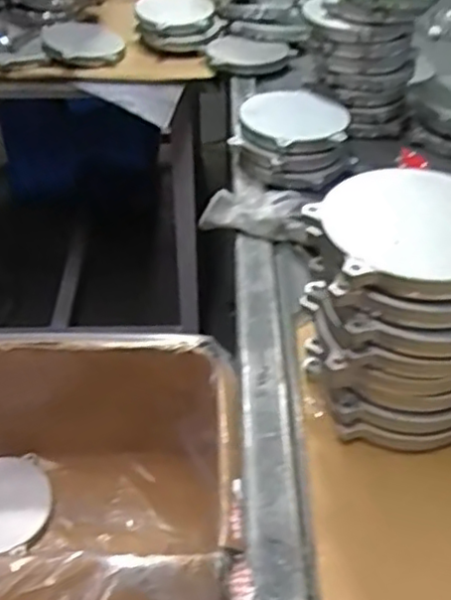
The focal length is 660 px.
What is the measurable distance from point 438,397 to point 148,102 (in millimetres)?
763

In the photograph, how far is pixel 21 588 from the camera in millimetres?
534

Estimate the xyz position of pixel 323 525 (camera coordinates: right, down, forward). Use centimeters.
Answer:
(6.9, 15.8, 45.5)

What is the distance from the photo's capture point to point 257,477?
48.3 centimetres

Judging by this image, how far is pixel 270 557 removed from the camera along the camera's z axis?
0.433 meters

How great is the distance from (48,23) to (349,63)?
59.5 centimetres

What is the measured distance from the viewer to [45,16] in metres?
1.176

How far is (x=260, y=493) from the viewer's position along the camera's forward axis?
471 mm

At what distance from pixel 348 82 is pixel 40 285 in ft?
3.623

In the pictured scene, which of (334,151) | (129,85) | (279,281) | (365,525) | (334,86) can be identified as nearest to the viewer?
(365,525)

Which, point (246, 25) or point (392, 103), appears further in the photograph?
point (246, 25)

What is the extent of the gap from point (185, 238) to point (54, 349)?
745 mm

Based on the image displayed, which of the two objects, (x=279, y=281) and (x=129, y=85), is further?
(x=129, y=85)

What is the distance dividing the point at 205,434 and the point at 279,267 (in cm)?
19.4

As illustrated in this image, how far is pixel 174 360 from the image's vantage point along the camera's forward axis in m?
0.774

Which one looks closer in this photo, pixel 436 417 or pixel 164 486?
pixel 436 417

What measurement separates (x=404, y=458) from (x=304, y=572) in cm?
12.2

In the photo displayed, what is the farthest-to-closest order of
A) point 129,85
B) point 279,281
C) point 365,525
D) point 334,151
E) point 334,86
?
1. point 129,85
2. point 334,86
3. point 334,151
4. point 279,281
5. point 365,525

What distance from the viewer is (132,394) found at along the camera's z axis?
81.8 cm

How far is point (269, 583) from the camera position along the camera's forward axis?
41.8 centimetres

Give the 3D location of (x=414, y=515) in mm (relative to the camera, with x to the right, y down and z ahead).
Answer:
(135, 154, 461)

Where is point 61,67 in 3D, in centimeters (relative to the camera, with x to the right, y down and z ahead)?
(-26.1, -36.9, 108.2)

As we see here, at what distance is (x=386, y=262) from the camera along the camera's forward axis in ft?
1.365
